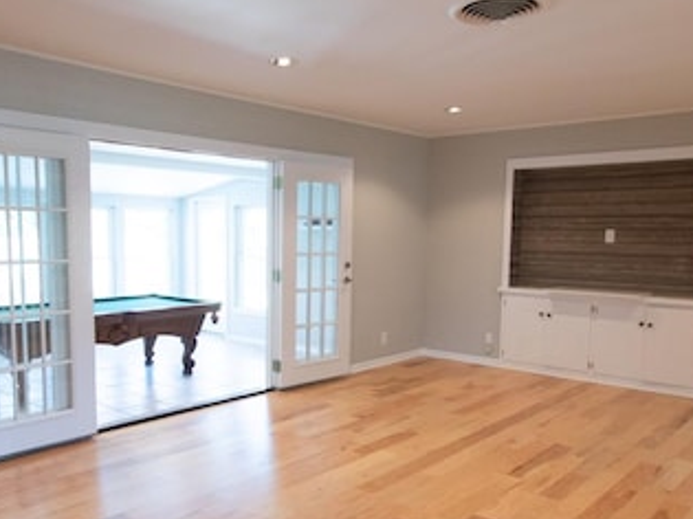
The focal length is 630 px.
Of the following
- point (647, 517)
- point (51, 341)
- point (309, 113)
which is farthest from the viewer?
point (309, 113)

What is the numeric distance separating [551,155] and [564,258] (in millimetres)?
1044

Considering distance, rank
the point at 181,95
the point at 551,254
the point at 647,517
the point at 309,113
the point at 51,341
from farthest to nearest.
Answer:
the point at 551,254
the point at 309,113
the point at 181,95
the point at 51,341
the point at 647,517

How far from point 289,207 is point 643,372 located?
138 inches

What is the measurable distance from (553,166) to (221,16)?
4.21 meters

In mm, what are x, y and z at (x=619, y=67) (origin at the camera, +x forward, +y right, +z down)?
(4299, 1674, -1187)

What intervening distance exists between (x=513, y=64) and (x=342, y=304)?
2.70 meters

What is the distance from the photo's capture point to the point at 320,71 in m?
4.24

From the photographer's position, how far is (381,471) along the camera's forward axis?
3.62m

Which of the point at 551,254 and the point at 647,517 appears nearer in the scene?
the point at 647,517

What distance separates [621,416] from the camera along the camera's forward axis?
5027 mm

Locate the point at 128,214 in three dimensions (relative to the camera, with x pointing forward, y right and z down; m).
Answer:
(8.79, -3.18, -0.64)

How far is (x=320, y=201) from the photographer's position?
5813 mm

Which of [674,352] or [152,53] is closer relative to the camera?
[152,53]

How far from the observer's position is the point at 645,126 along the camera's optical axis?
5997mm

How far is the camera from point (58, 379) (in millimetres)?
3821

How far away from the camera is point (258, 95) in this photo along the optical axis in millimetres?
4967

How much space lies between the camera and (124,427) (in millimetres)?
4241

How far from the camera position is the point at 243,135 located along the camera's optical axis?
5013 mm

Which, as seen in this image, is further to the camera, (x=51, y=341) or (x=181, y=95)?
(x=181, y=95)

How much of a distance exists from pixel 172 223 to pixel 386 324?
13.8ft

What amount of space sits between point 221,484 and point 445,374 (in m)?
3.37

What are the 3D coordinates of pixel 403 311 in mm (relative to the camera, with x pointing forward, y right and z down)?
(6905, 582, 583)
